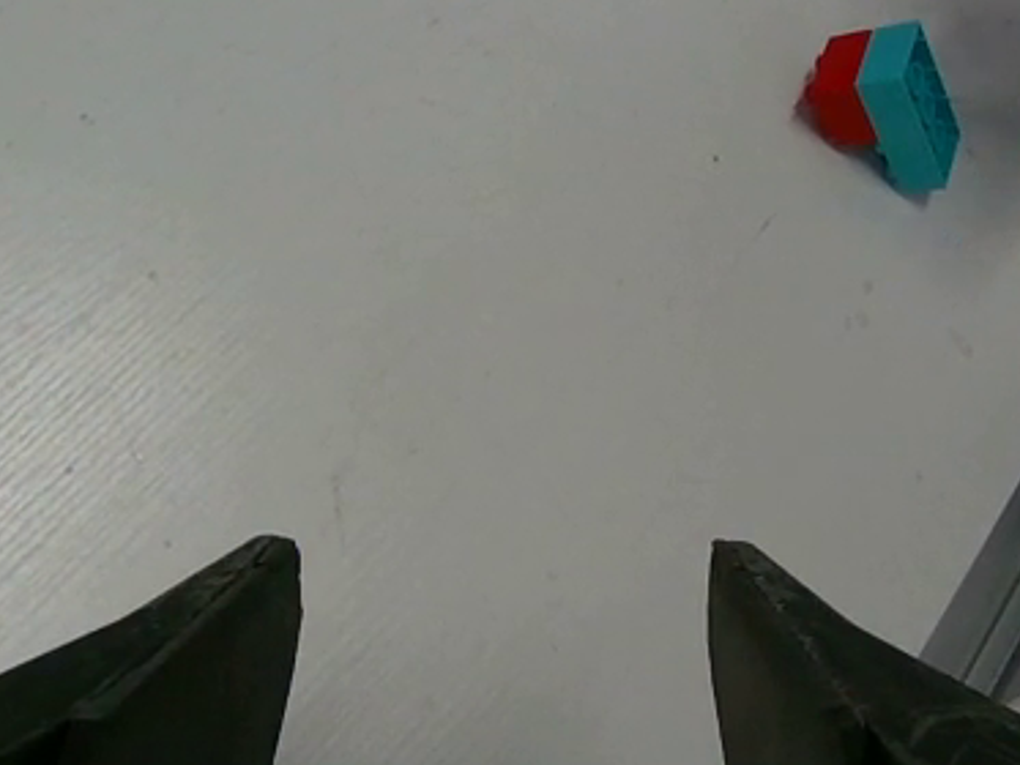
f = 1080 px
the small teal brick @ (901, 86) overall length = 69 mm
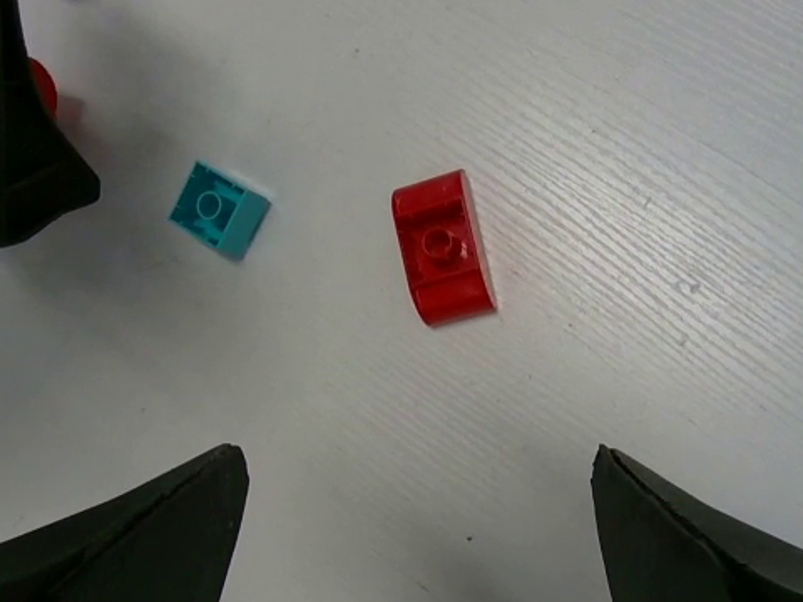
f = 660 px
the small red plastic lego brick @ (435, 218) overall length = 59 mm
